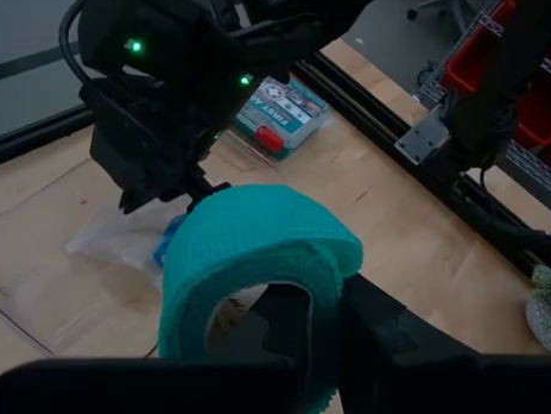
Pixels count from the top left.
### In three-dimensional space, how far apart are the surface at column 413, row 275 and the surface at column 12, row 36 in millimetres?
Estimated: 1815 millimeters.

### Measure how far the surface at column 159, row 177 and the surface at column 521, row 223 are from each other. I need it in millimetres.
Around 588 millimeters, point to point.

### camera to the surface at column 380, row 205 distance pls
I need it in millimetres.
About 567 millimeters from the camera.

